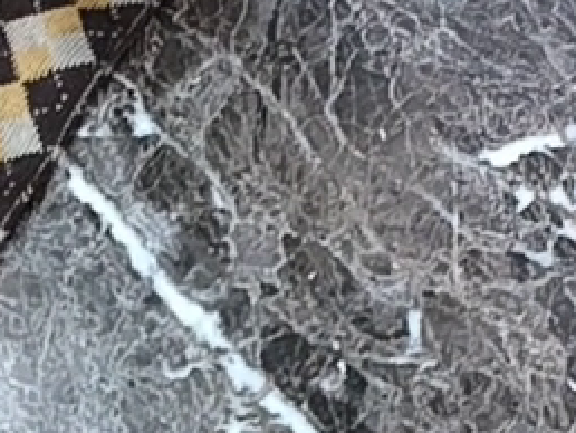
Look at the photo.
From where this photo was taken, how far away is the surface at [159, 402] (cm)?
19.0 cm

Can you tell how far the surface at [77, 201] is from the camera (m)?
0.208 m

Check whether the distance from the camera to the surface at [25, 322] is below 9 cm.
nope

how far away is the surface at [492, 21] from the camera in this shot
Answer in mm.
226 mm

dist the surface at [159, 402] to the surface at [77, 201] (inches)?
2.4 in

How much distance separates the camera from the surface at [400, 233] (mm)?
205 mm

